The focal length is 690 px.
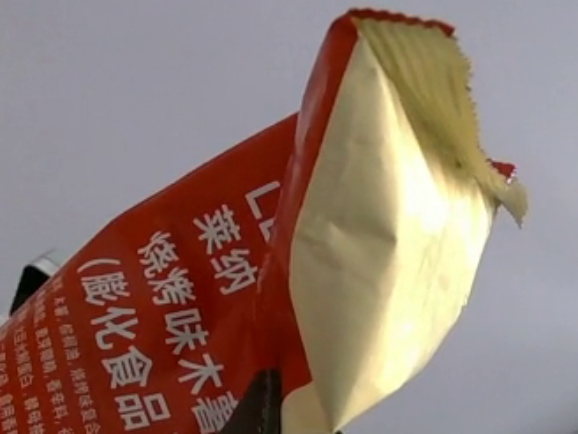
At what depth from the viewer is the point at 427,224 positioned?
11.1cm

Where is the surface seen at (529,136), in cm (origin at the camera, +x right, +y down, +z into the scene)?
(26.7, -8.8, 77.5)

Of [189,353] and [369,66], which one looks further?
[189,353]

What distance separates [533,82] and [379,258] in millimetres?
727

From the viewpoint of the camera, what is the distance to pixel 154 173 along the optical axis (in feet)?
2.51

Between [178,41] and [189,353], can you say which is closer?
[189,353]

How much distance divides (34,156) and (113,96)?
0.11 m

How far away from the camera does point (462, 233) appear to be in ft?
0.39

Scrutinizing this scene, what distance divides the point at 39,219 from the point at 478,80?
0.51m

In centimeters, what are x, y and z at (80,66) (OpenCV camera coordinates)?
(-22.2, -15.8, 75.6)

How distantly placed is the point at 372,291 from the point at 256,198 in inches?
2.53

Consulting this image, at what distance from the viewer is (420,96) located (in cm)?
11.2

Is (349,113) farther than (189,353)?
No

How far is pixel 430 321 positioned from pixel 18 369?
0.10 meters

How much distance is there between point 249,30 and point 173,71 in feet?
0.30

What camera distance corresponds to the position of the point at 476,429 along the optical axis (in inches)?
31.70

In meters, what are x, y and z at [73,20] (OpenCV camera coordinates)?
(-0.227, -0.205, 0.753)

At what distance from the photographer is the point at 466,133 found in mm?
114

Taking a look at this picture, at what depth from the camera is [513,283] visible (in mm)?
790

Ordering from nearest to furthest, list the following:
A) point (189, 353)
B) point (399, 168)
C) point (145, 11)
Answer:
point (399, 168)
point (189, 353)
point (145, 11)

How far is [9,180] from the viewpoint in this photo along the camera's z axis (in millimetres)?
761

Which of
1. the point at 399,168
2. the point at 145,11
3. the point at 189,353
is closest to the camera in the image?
the point at 399,168

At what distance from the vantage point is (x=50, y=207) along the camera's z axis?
2.511ft
